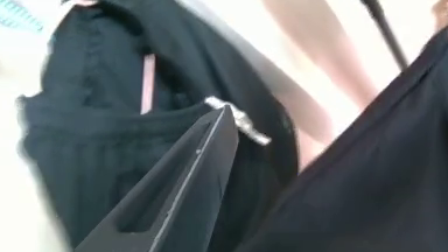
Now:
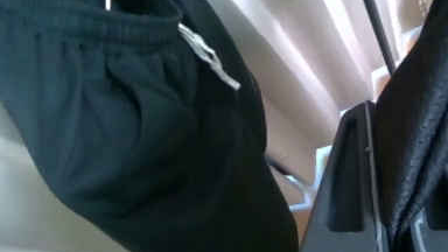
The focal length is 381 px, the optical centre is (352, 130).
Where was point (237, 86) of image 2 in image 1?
[266, 141]
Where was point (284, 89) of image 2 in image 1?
[318, 122]
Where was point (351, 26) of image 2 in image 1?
[385, 55]
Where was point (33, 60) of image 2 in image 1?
[76, 167]
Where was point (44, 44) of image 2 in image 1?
[85, 151]
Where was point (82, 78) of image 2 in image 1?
[116, 175]
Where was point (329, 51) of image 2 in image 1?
[363, 82]
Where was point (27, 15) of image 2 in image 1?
[72, 129]
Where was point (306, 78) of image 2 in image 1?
[340, 110]
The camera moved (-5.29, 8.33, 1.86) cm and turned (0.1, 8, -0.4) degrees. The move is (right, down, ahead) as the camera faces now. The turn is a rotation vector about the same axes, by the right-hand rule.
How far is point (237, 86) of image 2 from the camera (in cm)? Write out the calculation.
Match in image 1: (266, 141)
Lens distortion: small
Corrected for the turn = (266, 141) rotated by (-0.1, -8, 0.4) degrees = (208, 141)
Shift in y = 141 - 86 = 55 px
Pixels from centre = 141 - 130 = 11 px
Depth = (focal length * move down - pixels from centre * move ahead) / shift = (381 * 8.33 - 11 * 1.86) / 55 = (3173.73 - 20.46) / 55 = 3153.27 / 55 = 57.3 cm
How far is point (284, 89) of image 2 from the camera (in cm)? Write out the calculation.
Match in image 1: (318, 122)
Lens distortion: small
Corrected for the turn = (318, 122) rotated by (-0.1, -8, 0.4) degrees = (263, 122)
Shift in y = 122 - 89 = 33 px
Pixels from centre = 122 - 130 = -8 px
Depth = (focal length * move down - pixels from centre * move ahead) / shift = (381 * 8.33 - (-8) * 1.86) / 33 = (3173.73 - (-14.88)) / 33 = 3188.61 / 33 = 96.6 cm
